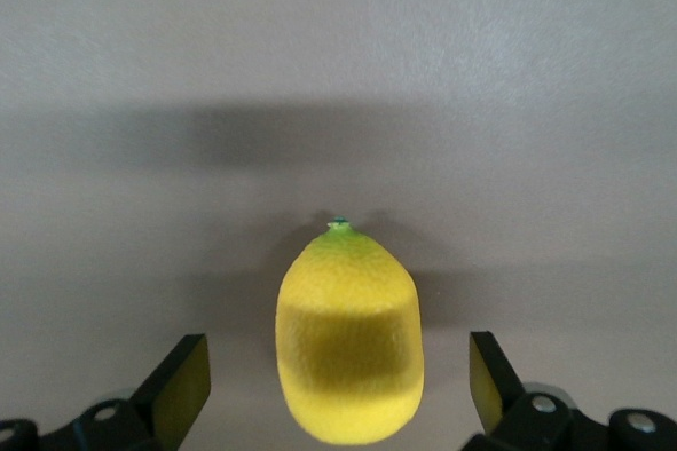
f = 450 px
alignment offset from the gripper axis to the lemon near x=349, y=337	Right by 0.2 inches / up by 0.3 inches
